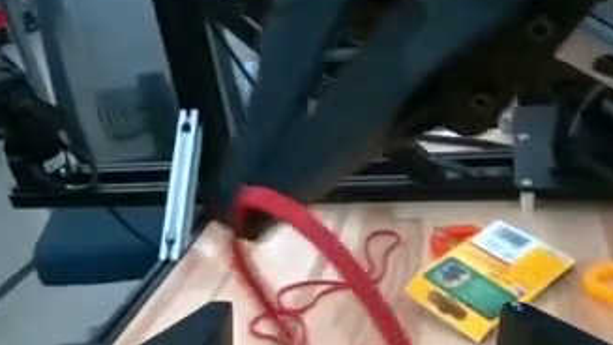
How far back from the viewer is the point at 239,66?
2.056 feet

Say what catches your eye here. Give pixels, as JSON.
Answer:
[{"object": "band", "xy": [394, 332]}]

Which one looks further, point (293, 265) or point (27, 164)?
point (27, 164)

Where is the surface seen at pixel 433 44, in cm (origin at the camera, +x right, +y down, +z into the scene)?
(2.3, -2.3, 11.1)

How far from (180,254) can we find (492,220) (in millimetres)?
285

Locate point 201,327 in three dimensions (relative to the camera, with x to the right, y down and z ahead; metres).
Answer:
(-0.016, 0.023, 0.091)

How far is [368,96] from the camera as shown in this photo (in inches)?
4.17

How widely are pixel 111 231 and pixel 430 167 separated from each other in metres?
0.940

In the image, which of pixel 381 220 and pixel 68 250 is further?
pixel 68 250

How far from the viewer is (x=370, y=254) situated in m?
0.519

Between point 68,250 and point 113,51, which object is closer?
point 68,250

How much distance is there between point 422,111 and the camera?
0.134 m

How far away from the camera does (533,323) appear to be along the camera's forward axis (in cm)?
9.2

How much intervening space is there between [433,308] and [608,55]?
0.306 metres

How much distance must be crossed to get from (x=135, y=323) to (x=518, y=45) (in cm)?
42.0

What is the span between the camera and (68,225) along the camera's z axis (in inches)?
54.03

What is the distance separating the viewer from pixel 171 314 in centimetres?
48.3

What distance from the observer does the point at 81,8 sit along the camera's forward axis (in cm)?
158.7
